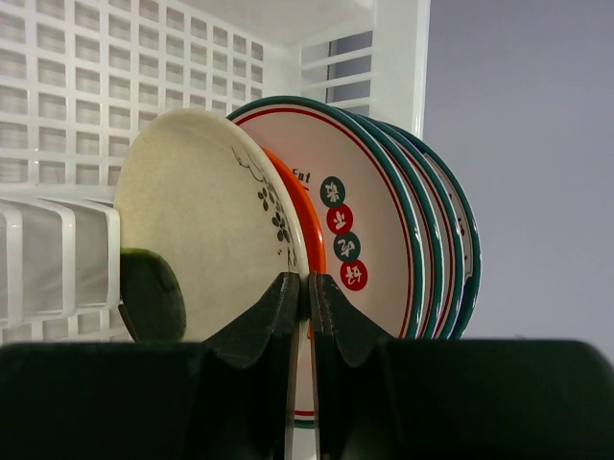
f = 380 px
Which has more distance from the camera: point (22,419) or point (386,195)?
Probably point (386,195).
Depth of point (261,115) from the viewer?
It's 23.2 centimetres away.
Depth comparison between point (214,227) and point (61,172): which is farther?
That would be point (61,172).
